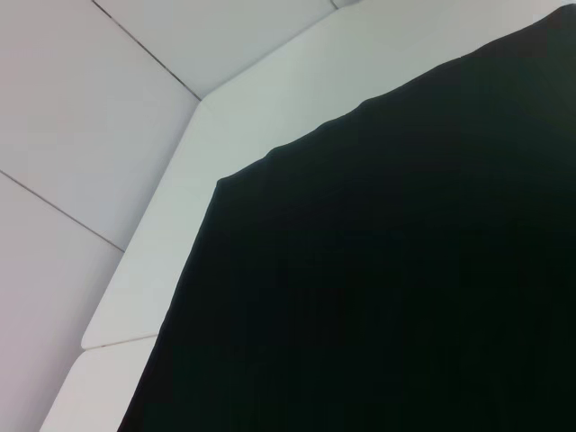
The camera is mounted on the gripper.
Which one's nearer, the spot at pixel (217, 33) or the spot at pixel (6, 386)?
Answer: the spot at pixel (6, 386)
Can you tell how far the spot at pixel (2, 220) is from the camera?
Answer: 33.4 inches
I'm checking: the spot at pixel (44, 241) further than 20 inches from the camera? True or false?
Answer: true
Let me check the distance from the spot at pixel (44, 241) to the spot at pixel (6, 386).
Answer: 9.0 inches
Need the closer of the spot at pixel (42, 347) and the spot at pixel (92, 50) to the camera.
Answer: the spot at pixel (42, 347)
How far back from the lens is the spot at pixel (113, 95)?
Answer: 41.0 inches
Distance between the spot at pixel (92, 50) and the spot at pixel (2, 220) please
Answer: 14.4 inches
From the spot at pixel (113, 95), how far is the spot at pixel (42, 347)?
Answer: 18.7 inches
